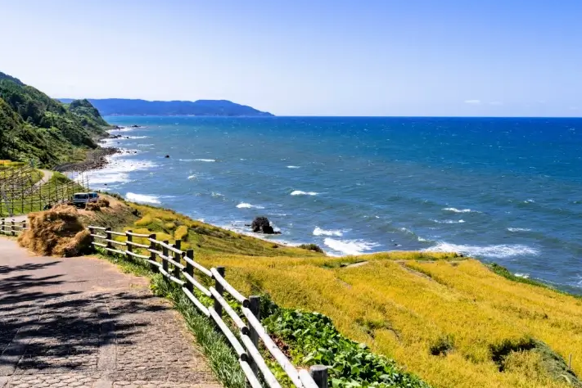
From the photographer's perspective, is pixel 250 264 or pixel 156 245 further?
pixel 250 264

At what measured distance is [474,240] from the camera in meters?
60.7

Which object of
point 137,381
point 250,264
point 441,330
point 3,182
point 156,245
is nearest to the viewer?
point 137,381

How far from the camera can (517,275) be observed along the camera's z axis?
47.3m

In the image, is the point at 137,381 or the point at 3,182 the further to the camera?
the point at 3,182

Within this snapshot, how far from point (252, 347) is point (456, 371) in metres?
10.8

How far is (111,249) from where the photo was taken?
21.2 metres

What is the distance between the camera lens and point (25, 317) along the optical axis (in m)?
11.2

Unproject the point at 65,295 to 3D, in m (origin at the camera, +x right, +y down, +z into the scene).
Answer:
(-6.30, 2.85, 13.33)

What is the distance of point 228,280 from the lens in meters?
19.1

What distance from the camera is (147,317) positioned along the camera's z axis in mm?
11493

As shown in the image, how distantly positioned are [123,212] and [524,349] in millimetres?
44058

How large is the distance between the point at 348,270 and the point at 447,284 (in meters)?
6.40

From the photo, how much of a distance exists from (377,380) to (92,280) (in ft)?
33.8

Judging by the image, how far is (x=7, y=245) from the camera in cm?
2651

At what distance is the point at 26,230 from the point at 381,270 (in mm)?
22007

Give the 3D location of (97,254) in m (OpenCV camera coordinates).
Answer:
(-8.99, 2.79, 22.08)

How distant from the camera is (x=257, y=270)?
22525 mm

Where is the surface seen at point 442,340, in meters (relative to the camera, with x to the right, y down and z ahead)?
(5.79, 5.63, 19.36)

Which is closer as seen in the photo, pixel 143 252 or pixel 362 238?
pixel 143 252

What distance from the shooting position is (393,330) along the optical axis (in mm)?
19659

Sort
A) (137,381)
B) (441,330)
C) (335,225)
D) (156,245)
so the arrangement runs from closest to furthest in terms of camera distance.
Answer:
(137,381) < (156,245) < (441,330) < (335,225)

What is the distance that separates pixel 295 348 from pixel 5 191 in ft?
178
